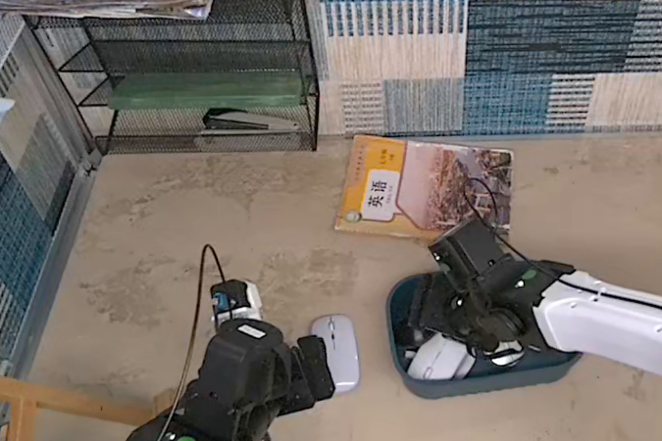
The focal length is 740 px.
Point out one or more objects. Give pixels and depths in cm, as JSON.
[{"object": "black stapler", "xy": [217, 119], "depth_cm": 111.4}, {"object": "black mesh desk shelf", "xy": [154, 40], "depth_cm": 110.7}]
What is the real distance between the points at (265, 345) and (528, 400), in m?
0.43
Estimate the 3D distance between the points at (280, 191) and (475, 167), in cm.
30.9
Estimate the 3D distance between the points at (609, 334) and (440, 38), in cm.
62.8
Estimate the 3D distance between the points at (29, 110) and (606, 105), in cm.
90.1
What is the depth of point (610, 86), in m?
1.19
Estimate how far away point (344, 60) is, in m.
1.15
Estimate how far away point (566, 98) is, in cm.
121.2
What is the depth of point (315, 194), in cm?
115.9
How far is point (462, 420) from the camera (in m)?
0.93
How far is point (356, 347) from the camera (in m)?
0.97
